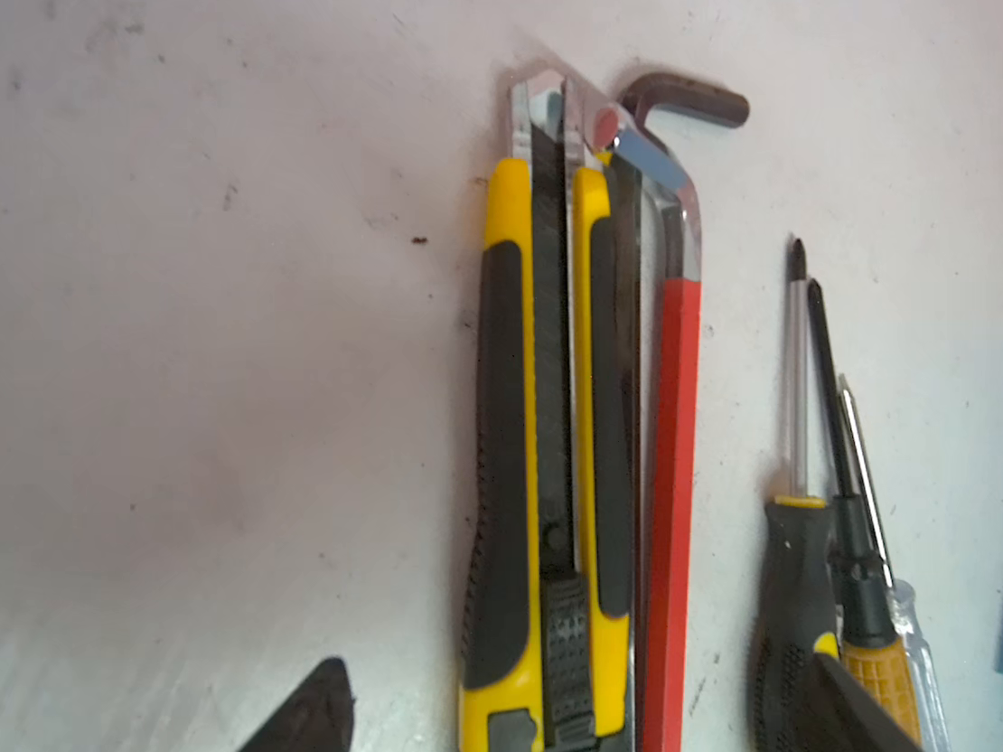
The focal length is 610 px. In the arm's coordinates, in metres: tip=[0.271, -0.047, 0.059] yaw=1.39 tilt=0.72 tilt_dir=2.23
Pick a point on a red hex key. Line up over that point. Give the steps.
Red hex key: at (670, 522)
Spot straight below the gripper: (465, 610)
Error right in the image ≈ 0.056 m
Error up in the image ≈ 0.012 m
Image right, in the arm's axes = (cos(yaw), sin(yaw)) = (cos(1.39), sin(1.39)) = (0.180, 0.984)
Image up, in the arm's axes = (-sin(yaw), cos(yaw)) = (-0.984, 0.180)
Move = error right × image right + error up × image up = 0.056 × (0.180, 0.984) + 0.012 × (-0.984, 0.180) = (-0.002, 0.057) m
Target = tip + move = (0.271, -0.047) + (-0.002, 0.057) = (0.269, 0.010) m
Length of the move = √((-0.002)² + 0.057²) = 0.057 m
Lined up before the move (within 0.02 m)? 0.057 ≥ 0.02, so no
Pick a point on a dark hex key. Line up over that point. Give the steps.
Dark hex key: at (691, 100)
Spot straight below the gripper: (465, 610)
Error right in the image ≈ 0.066 m
Error up in the image ≈ 0.120 m
Image right, in the arm's axes = (cos(yaw), sin(yaw)) = (cos(1.39), sin(1.39)) = (0.180, 0.984)
Image up, in the arm's axes = (-sin(yaw), cos(yaw)) = (-0.984, 0.180)
Move = error right × image right + error up × image up = 0.066 × (0.180, 0.984) + 0.120 × (-0.984, 0.180) = (-0.106, 0.087) m
Target = tip + move = (0.271, -0.047) + (-0.106, 0.087) = (0.165, 0.040) m
Length of the move = √((-0.106)² + 0.087²) = 0.137 m
Lined up before the move (within 0.02 m)? 0.137 ≥ 0.02, so no
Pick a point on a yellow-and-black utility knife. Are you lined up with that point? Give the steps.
Yellow-and-black utility knife: at (542, 477)
Spot straight below the gripper: (465, 610)
Error right in the image ≈ 0.017 m
Error up in the image ≈ 0.026 m
Image right, in the arm's axes = (cos(yaw), sin(yaw)) = (cos(1.39), sin(1.39)) = (0.180, 0.984)
Image up, in the arm's axes = (-sin(yaw), cos(yaw)) = (-0.984, 0.180)
Move = error right × image right + error up × image up = 0.017 × (0.180, 0.984) + 0.026 × (-0.984, 0.180) = (-0.023, 0.021) m
Target = tip + move = (0.271, -0.047) + (-0.023, 0.021) = (0.248, -0.026) m
Length of the move = √((-0.023)² + 0.021²) = 0.031 m
Lined up (within 0.02 m)? 0.031 ≥ 0.02, so no
